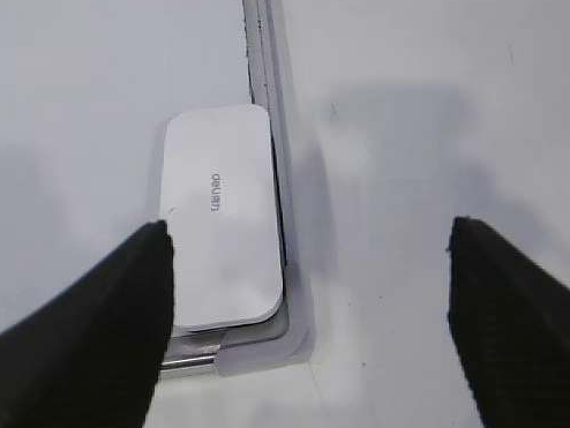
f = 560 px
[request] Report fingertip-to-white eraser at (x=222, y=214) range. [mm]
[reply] 173mm
